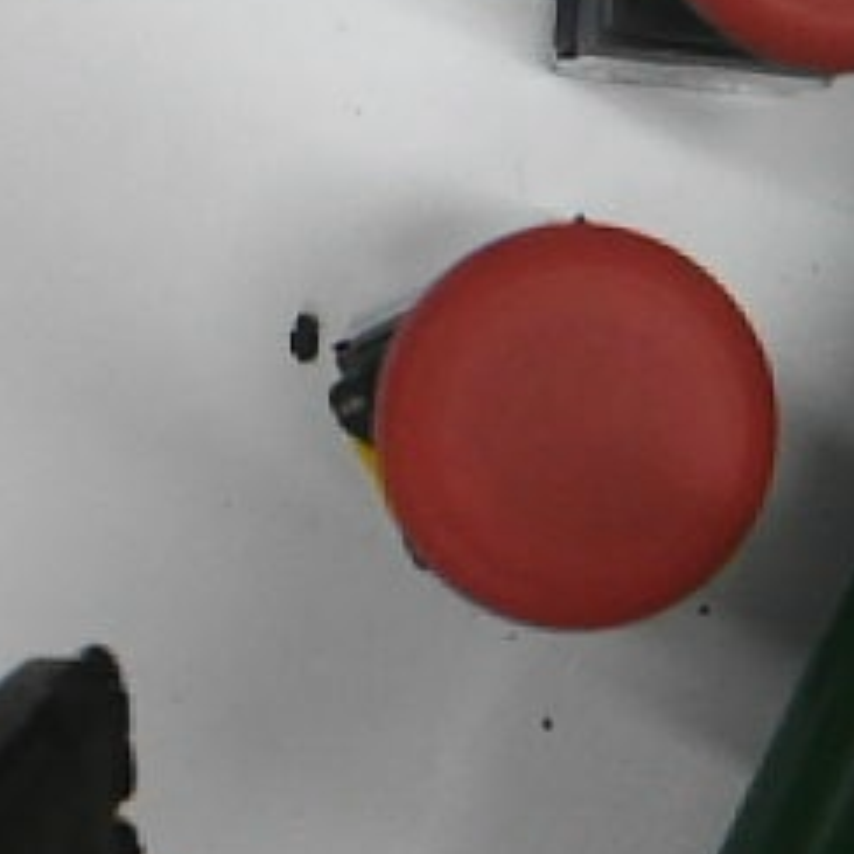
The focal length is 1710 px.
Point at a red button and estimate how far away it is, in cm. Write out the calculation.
Position in the image: (579, 400)
Endpoints: (527, 231), (625, 622)
Span in the image = √((625 - 527)² + (622 - 231)²) = 403 px
True span ≈ 3.8 cm
Distance from the camera = focal length × true span / span in the image = 1710 × 3.8 / 403 = 16.1 cm
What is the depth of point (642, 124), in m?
0.235
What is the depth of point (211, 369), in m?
0.229
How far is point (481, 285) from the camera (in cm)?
15.9
